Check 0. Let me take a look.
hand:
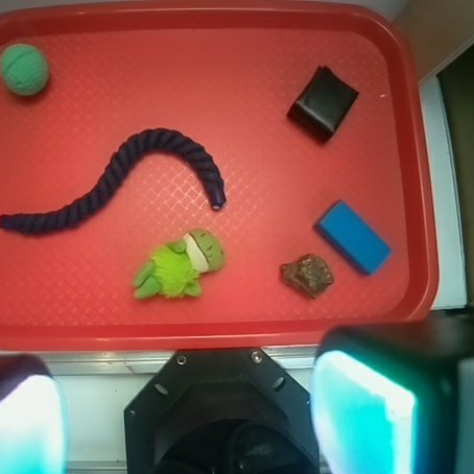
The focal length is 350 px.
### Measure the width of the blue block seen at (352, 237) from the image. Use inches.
1.3 inches

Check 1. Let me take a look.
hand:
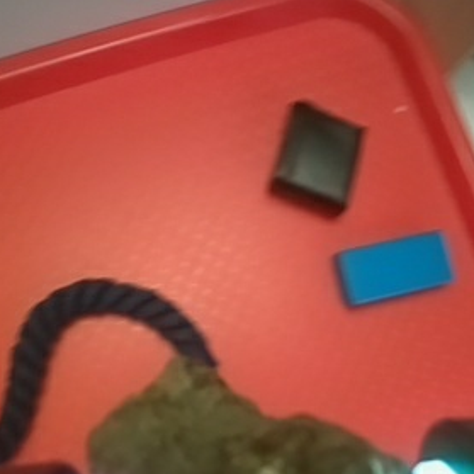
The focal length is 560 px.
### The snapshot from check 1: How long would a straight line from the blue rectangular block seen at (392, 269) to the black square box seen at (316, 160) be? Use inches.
2.7 inches

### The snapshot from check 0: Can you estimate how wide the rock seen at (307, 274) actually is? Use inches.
1.3 inches

